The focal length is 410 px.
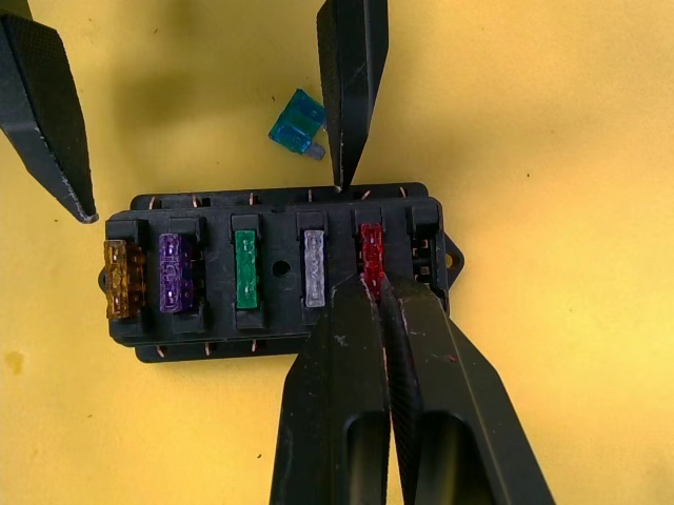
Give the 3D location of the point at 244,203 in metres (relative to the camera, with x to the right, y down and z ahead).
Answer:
(-0.030, -0.014, 0.133)

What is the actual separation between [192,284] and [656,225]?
0.166m

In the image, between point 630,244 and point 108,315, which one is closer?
point 108,315

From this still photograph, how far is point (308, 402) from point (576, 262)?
5.07 inches

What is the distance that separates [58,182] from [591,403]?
0.596ft

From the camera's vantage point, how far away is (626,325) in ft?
0.494

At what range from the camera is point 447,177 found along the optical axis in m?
0.148

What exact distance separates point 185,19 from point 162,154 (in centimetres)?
4.8

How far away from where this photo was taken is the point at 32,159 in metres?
0.103

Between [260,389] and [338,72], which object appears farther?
[260,389]

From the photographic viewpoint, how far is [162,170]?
141mm

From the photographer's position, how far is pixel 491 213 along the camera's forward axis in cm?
14.9

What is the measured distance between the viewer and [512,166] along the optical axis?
0.151m

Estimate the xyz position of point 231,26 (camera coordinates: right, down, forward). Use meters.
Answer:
(-0.038, -0.077, 0.145)

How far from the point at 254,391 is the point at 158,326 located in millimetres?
39

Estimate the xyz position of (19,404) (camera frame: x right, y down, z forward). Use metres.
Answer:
(-0.104, 0.051, 0.134)

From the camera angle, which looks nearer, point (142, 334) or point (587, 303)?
point (142, 334)

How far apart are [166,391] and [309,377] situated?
0.305ft

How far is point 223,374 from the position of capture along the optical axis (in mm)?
138

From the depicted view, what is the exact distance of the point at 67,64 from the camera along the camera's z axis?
11.3 cm

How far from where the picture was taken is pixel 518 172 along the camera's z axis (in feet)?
0.496
